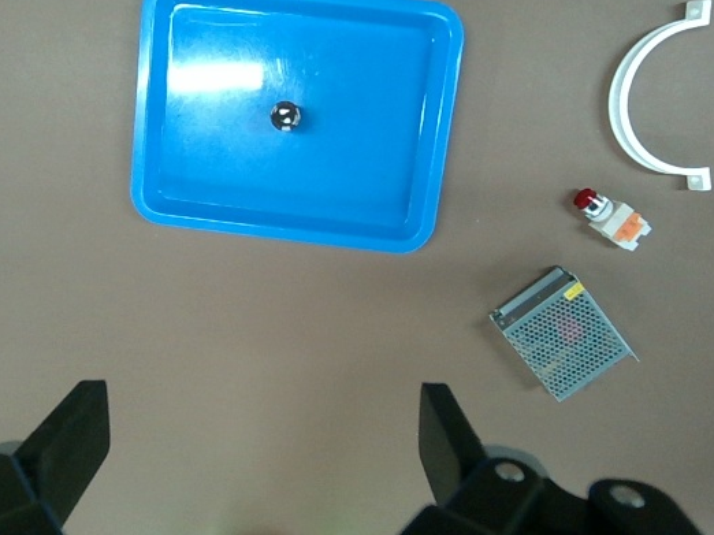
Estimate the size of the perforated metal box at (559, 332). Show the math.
True span ≈ 12.3 cm
Edge pixels: (526, 288), (594, 378)
Apparent span = √((594 − 526)² + (378 − 288)²) = 113 px
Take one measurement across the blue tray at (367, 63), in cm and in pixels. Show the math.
True span ≈ 33.4 cm
Edge pixels: (137, 93), (449, 131)
Apparent span = √((449 − 137)² + (131 − 93)²) = 314 px
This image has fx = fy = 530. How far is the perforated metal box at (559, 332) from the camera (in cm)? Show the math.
Distance = focal length × true span ÷ apparent span = 530 × 12.3 ÷ 113 = 57.7 cm
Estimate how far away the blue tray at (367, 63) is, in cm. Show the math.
Distance = focal length × true span ÷ apparent span = 530 × 33.4 ÷ 314 = 56.4 cm
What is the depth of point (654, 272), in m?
0.603
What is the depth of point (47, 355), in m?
0.645
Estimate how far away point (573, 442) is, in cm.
64.2
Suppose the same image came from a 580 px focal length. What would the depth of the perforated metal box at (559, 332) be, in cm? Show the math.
Distance = focal length × true span ÷ apparent span = 580 × 12.3 ÷ 113 = 63.1 cm
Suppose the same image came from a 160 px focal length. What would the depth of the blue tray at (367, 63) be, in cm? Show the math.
Distance = focal length × true span ÷ apparent span = 160 × 33.4 ÷ 314 = 17.0 cm
